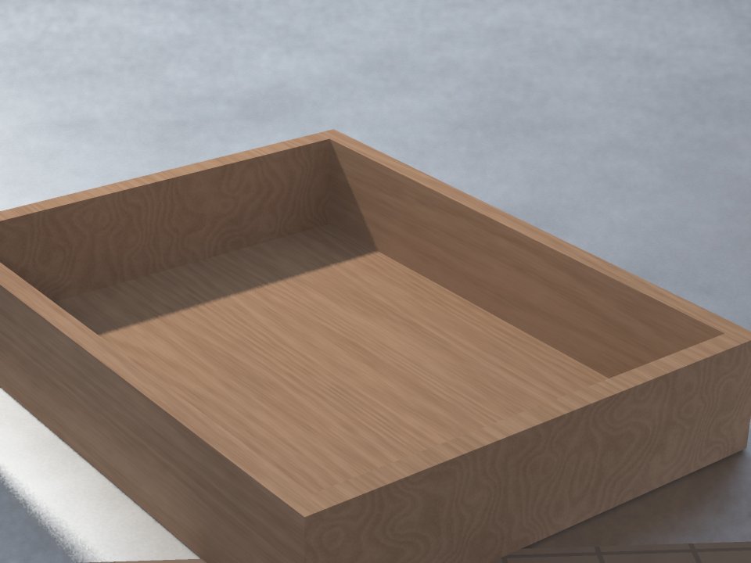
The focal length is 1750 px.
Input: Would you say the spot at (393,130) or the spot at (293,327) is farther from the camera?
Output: spot at (393,130)
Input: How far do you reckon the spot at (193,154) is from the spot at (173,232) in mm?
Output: 113
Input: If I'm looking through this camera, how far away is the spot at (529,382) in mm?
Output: 510
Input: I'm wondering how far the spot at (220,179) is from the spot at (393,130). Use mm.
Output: 147
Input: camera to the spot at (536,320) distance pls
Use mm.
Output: 533
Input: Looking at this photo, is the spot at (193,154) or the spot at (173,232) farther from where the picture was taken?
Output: spot at (193,154)
